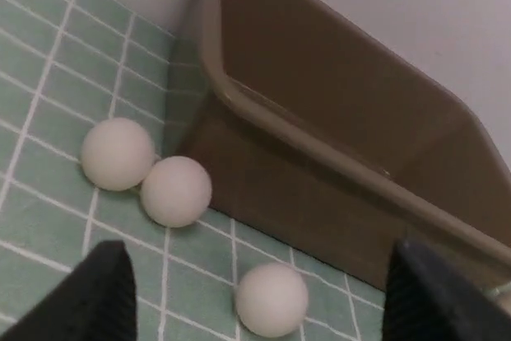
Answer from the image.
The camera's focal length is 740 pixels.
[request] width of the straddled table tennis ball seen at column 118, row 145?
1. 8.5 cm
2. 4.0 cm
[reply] 2. 4.0 cm
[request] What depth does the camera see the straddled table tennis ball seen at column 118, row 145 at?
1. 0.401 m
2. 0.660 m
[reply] 1. 0.401 m
